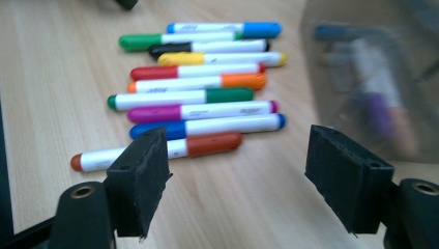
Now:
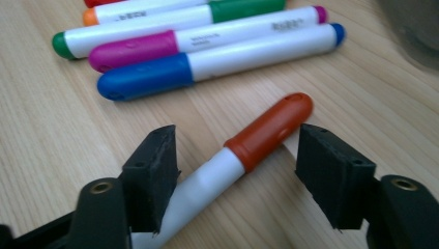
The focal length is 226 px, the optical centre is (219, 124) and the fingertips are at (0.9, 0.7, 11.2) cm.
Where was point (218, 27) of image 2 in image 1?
[208, 106]
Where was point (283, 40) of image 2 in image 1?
[246, 120]
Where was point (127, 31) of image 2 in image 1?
[153, 101]
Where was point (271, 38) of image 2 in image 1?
[239, 118]
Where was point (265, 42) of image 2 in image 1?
[235, 119]
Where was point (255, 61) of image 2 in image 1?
[227, 131]
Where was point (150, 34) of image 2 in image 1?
[166, 105]
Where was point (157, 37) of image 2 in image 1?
[170, 108]
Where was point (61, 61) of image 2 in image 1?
[109, 111]
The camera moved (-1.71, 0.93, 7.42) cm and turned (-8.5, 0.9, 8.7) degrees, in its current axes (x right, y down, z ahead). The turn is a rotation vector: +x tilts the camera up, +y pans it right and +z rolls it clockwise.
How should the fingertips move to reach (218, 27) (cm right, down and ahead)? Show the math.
In image 1: (208, 106)
Lens distortion: small
Corrected for the turn = (208, 106) rotated by (8.5, -0.9, -8.7) degrees = (199, 74)
Parallax in y = 74 - 27 = 47 px
Pixels from centre = 74 - 124 = -50 px
Depth = (focal length * move down - pixels from centre * move ahead) / parallax = (226 * 0.93 - (-50) * 7.42) / 47 = (210.18 - (-371)) / 47 = 581.18 / 47 = 12.4 cm
Right of the camera = (x - centre x) * depth / focal length = (218 - 219) * 12.4 / 226 = -0.1 cm
Down from the camera = (y - centre y) * depth / focal length = (27 - 124) * 12.4 / 226 = -5.3 cm
From the fingertips = (right, down, depth) - fingertips = (-0.1, -5.3, 12.4) - (0.9, 0.7, 11.2) = (-1.0, -6.0, 1.2) cm
If I closed now, would that point be between the fingertips? no
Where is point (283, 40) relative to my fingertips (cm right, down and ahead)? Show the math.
In image 1: (246, 120)
Lens distortion: small
Corrected for the turn = (246, 120) rotated by (8.5, -0.9, -8.7) degrees = (239, 82)
Parallax in x = 239 - 283 = -44 px
Pixels from centre = 239 - 219 = 20 px
Depth = (focal length * move right - pixels from centre * move ahead) / parallax = (226 * (-1.71) - 20 * 7.42) / (-44) = (-386.46 - 148.4) / (-44) = -534.86 / (-44) = 12.2 cm
Right of the camera = (x - centre x) * depth / focal length = (283 - 219) * 12.2 / 226 = 3.5 cm
Down from the camera = (y - centre y) * depth / focal length = (40 - 124) * 12.2 / 226 = -4.5 cm
From the fingertips = (right, down, depth) - fingertips = (3.5, -4.5, 12.2) - (0.9, 0.7, 11.2) = (2.6, -5.2, 1.0) cm
If I closed now, would that point be between the fingertips? no
